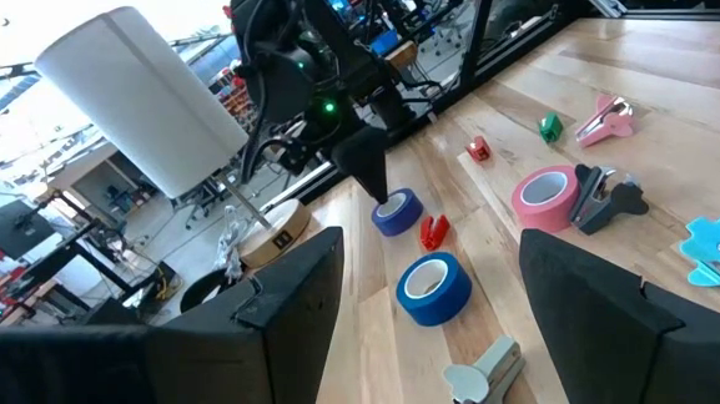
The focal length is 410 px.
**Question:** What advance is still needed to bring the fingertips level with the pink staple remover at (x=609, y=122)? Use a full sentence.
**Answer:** Moving straight along its axis, the tool tip reaches the level of the pink staple remover at (x=609, y=122) after 28.2 cm.

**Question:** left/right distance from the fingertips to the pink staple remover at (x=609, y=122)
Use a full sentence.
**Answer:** The horizontal offset in the image from the tool tip to the pink staple remover at (x=609, y=122) is 18.7 cm right.

